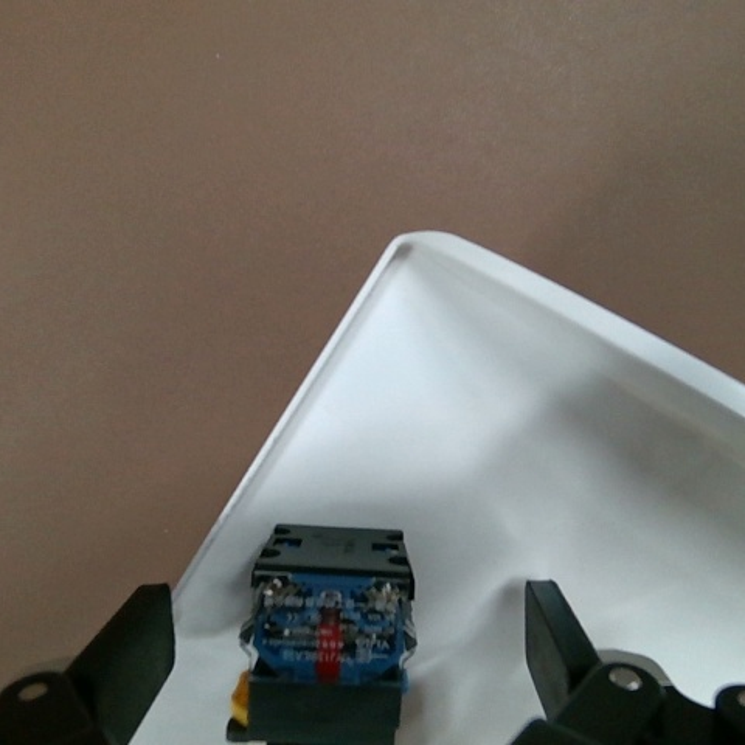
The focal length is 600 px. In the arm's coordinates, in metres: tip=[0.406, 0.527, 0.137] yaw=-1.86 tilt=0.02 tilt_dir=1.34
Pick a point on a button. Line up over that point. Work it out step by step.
Button: pixel (332, 646)
Spot straight below the gripper: (349, 593)
Gap right in the picture ≈ 0.000 m
Gap up in the picture ≈ 0.007 m (measured parallel to the ground, though from here the point appears below the landing spot)
Picture right, in the arm's axes = (cos(yaw), sin(yaw)) = (cos(-1.86), sin(-1.86)) = (-0.285, -0.958)
Picture up, in the arm's axes = (-sin(yaw), cos(yaw)) = (0.958, -0.285)
Move = gap right × picture right + gap up × picture up = 0.000 × (-0.285, -0.958) + 0.007 × (0.958, -0.285) = (0.007, -0.002) m
Target = tip + move = (0.406, 0.527) + (0.007, -0.002) = (0.413, 0.525) m
Distance to move = √(0.007² + (-0.002)²) = 0.007 m
Already lined up (within 0.02 m)? 0.007 < 0.02, so yes
